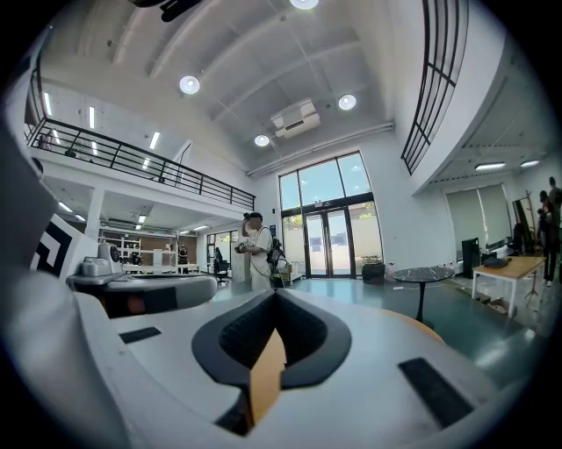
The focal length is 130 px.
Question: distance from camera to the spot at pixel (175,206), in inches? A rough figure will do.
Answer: 112 in

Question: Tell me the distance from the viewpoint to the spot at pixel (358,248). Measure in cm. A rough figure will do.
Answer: 365 cm

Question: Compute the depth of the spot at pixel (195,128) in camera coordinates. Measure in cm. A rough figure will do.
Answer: 357 cm

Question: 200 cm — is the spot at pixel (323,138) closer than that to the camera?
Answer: no

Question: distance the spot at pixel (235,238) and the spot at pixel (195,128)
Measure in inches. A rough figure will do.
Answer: 194 in

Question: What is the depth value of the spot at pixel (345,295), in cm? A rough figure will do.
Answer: 247 cm

